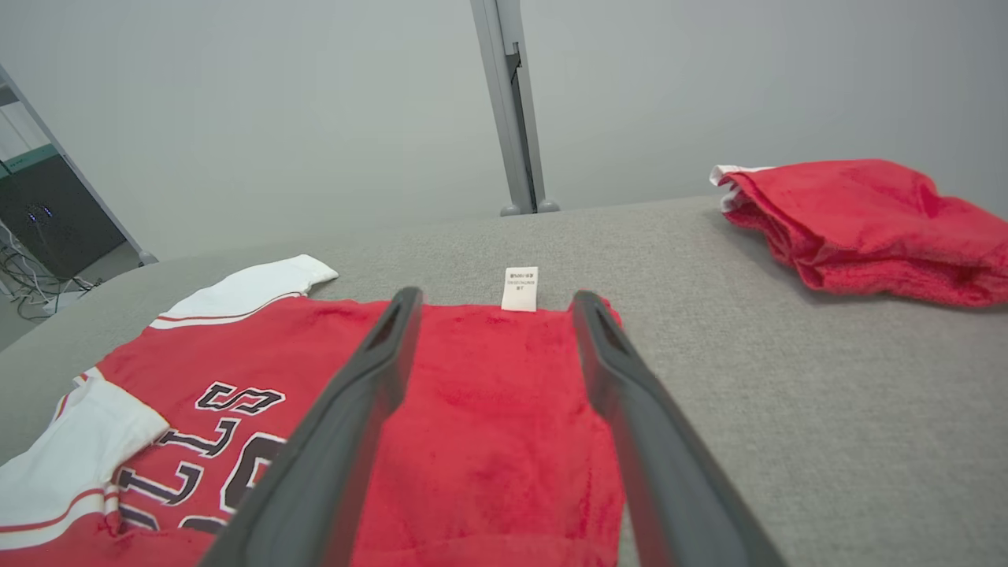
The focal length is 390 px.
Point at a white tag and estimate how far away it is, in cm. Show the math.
Pixel: (520, 276)
Endpoints: (518, 310), (521, 267)
Span in pixels = sqrt((521 - 518)^2 + (310 - 267)^2) = 43 px
Actual span ≈ 3.0 cm
Distance = focal length * actual span / span in pixels = 390 * 3.0 / 43 = 27.2 cm
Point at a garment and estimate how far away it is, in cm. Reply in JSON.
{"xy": [494, 491], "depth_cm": 17.4}
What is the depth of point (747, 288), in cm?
25.7
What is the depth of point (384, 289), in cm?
34.0
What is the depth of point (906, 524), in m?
0.139
